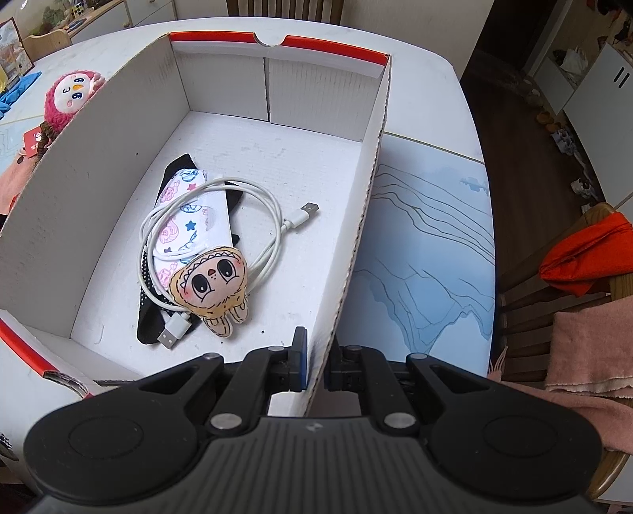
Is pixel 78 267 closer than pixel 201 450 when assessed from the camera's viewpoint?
No

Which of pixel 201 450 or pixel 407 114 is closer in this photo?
pixel 201 450

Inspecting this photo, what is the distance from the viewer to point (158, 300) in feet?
0.631

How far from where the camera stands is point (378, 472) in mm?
40

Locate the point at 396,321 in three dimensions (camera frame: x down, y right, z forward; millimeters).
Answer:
(45, 62, 214)

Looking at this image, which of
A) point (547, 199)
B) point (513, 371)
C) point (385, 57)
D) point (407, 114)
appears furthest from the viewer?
point (547, 199)

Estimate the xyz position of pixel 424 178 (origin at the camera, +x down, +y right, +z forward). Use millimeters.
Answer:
(-83, 110, 270)

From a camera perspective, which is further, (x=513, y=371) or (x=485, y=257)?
(x=513, y=371)

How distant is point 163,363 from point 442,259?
240 mm

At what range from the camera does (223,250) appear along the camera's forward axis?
0.599 ft

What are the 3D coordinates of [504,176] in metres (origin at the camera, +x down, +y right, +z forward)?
(-0.449, 1.004, 1.269)

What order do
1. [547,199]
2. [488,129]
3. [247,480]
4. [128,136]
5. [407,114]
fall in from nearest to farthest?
[247,480] < [128,136] < [407,114] < [547,199] < [488,129]

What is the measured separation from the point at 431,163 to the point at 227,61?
0.745 feet

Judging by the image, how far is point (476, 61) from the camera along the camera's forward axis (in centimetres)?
181.7

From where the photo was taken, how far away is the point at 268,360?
0.085 metres

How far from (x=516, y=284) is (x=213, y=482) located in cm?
68.2

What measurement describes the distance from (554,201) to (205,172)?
5.971 ft

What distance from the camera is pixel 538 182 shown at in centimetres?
129.3

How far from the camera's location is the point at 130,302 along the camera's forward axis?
206 mm

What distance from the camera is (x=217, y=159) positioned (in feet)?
0.861

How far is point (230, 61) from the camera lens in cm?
21.8

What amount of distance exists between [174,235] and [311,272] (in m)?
0.111

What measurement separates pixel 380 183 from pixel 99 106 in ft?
0.843
